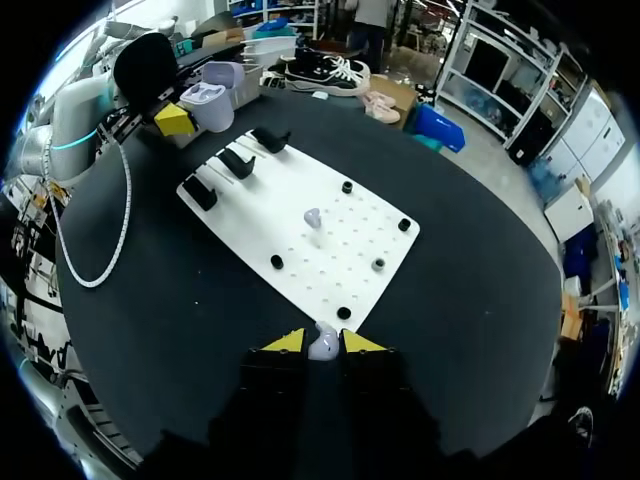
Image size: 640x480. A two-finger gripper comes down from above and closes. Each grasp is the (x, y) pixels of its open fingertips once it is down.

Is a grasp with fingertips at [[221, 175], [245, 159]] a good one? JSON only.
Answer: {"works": true}

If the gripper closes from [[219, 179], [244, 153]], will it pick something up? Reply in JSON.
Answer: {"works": true}

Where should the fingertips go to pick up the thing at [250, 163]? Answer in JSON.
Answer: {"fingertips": [[221, 187], [257, 156]]}

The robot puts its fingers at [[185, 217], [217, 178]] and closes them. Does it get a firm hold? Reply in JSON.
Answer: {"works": true}

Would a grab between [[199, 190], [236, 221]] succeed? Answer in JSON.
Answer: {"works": false, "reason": "finger_hits_object"}

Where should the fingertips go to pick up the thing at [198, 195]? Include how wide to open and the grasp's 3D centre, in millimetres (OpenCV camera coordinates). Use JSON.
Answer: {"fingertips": [[190, 209], [214, 185]], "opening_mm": 44, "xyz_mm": [-155, -68, 229]}

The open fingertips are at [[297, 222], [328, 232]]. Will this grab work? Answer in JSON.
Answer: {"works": true}

